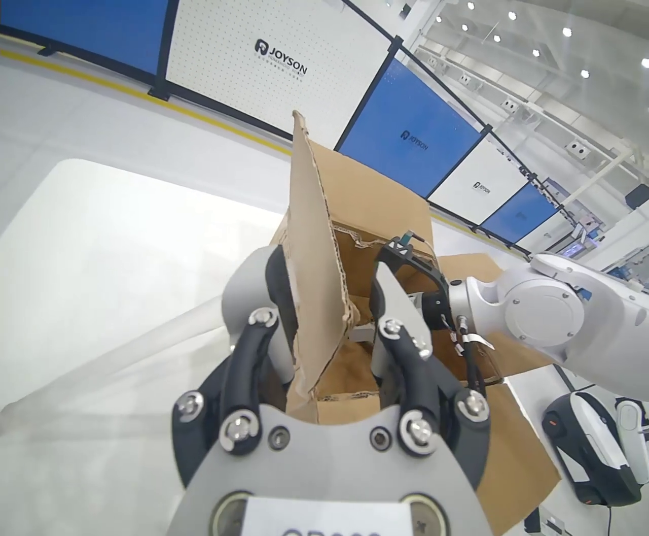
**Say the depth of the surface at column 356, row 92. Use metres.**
2.015

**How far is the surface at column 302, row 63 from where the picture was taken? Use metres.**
1.778

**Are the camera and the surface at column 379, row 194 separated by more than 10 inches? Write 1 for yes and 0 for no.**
1

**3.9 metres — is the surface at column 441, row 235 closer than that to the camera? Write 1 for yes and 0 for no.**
1

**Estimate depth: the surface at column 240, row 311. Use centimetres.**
9.5

